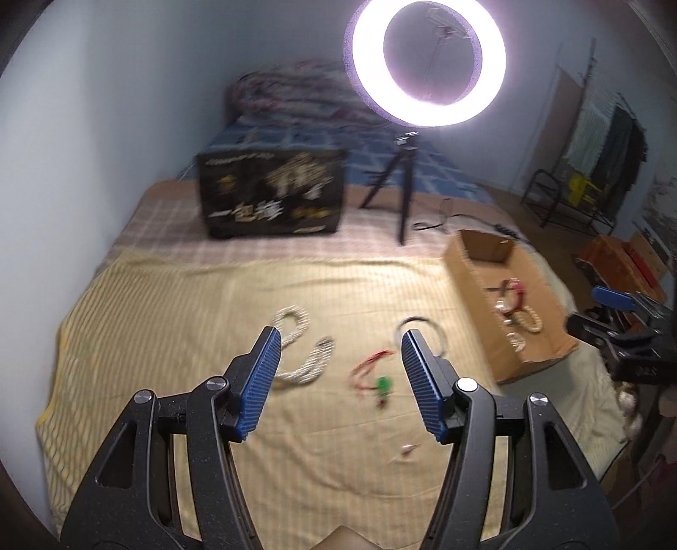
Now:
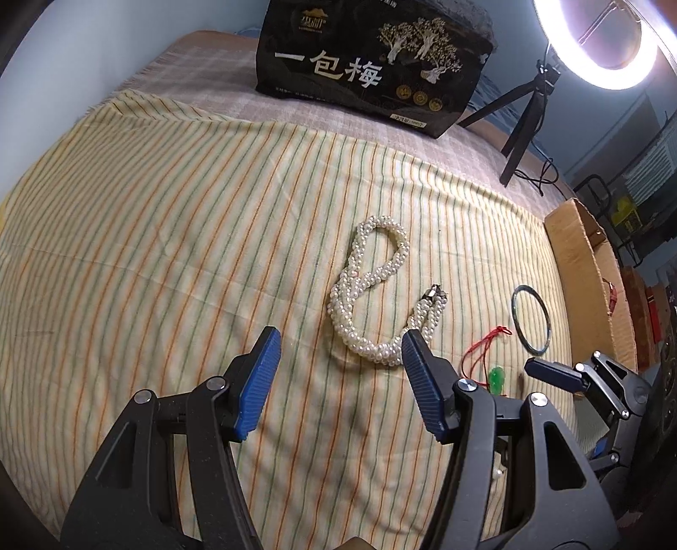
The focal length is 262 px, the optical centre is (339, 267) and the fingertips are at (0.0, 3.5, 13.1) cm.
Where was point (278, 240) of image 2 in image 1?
[234, 332]
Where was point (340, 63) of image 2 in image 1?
[252, 208]
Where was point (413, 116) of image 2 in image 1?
[312, 225]
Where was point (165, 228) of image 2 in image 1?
[178, 335]
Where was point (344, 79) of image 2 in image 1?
[256, 219]
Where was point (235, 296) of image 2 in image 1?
[218, 361]
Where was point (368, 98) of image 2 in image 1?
[278, 224]
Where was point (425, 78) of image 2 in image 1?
[306, 198]
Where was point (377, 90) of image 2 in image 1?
[281, 218]
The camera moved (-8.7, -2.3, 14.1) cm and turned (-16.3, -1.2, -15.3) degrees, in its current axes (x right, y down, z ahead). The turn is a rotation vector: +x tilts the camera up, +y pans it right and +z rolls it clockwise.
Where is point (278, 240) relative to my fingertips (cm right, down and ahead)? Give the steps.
Same point in image 1: (234, 332)
Lens distortion: too large to triangulate
Estimated depth ≈ 15.4 cm
Right of the camera = (x - centre x) · depth / focal length = (278 - 339) · 15.4 / 262 = -3.6 cm
Down from the camera = (y - centre y) · depth / focal length = (240 - 267) · 15.4 / 262 = -1.6 cm
Offset = (right, down, depth) - fingertips = (-3.6, -1.6, 15.4) - (0.0, 3.5, 13.1) = (-3.6, -5.1, 2.3) cm
Would the fingertips close on that exact spot? no
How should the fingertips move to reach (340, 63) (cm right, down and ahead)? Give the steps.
Same point in image 1: (252, 208)
Lens distortion: too large to triangulate
Estimated depth ≈ 20.4 cm
Right of the camera ≈ 0.2 cm
Down from the camera ≈ -20.5 cm
Offset = (right, down, depth) - fingertips = (0.2, -20.5, 20.4) - (0.0, 3.5, 13.1) = (0.2, -24.0, 7.3) cm
Would the fingertips close on that exact spot? no
